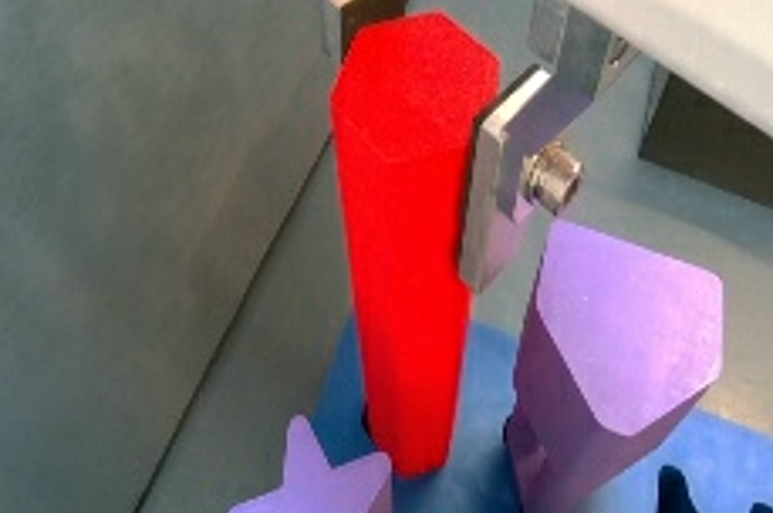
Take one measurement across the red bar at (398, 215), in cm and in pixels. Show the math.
Actual size ≈ 13.2 cm
Endpoints: (371, 432), (424, 17)
Apparent size = √((424 − 371)² + (432 − 17)²) = 418 px
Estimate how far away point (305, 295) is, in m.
0.337
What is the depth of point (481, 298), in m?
0.333
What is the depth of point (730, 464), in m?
0.236
